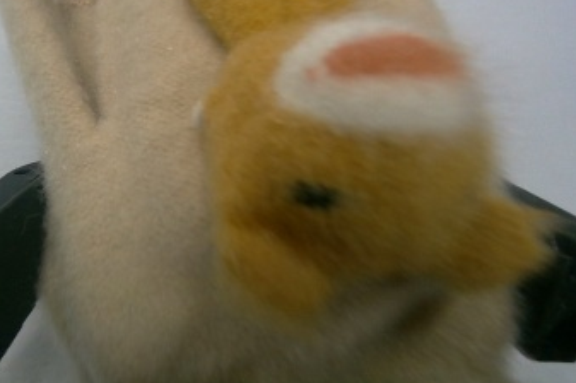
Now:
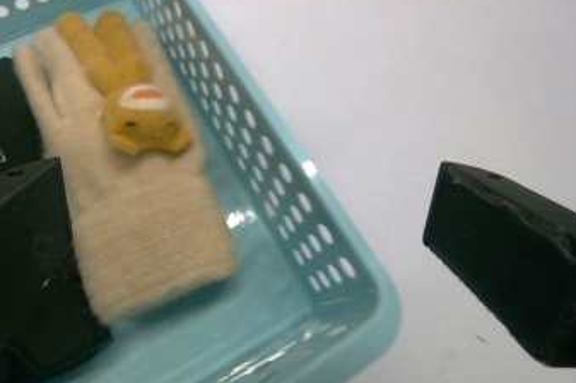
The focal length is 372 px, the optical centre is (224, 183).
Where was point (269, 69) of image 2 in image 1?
out of view
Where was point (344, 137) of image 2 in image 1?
out of view
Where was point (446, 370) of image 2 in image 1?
out of view
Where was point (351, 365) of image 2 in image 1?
out of view
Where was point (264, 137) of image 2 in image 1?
out of view
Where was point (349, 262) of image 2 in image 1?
out of view
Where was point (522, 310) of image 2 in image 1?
on the gripper
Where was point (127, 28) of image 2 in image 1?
out of view
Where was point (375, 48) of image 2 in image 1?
out of view
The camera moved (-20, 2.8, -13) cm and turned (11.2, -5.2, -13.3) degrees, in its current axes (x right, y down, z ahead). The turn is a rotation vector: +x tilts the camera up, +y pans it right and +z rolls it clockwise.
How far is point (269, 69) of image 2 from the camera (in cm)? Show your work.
Same point in image 1: out of view, so can't triangulate
Depth by eye ≈ 26.0 cm
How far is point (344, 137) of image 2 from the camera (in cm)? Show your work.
Same point in image 1: out of view, so can't triangulate
Depth by eye ≈ 24.2 cm
